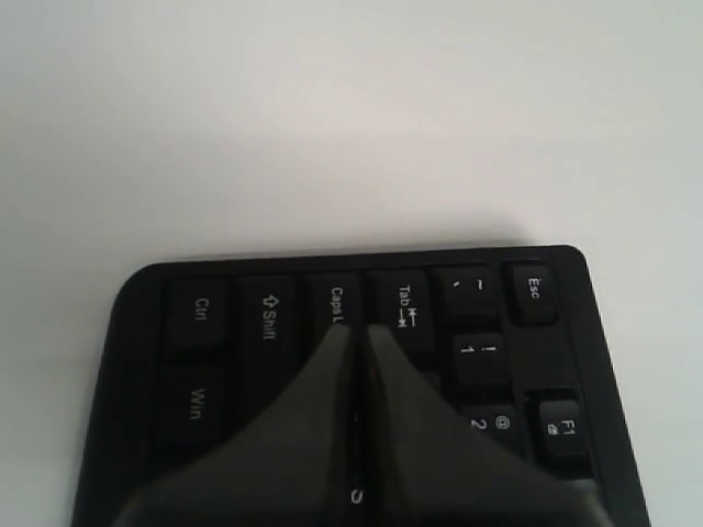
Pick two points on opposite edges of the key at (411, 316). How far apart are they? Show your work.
Actual size ≈ 1.4 cm
Edges: (380, 322), (430, 314)
Size in pixels = √((430 - 380)² + (322 - 314)²) = 51 px
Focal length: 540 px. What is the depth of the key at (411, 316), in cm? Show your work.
Distance = focal length × actual size / size in pixels = 540 × 1.4 / 51 = 14.8 cm
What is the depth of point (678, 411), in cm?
16.7
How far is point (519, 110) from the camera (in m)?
0.205
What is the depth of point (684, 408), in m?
0.168
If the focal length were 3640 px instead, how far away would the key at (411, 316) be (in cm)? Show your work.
Distance = focal length × actual size / size in pixels = 3640 × 1.4 / 51 = 99.9 cm
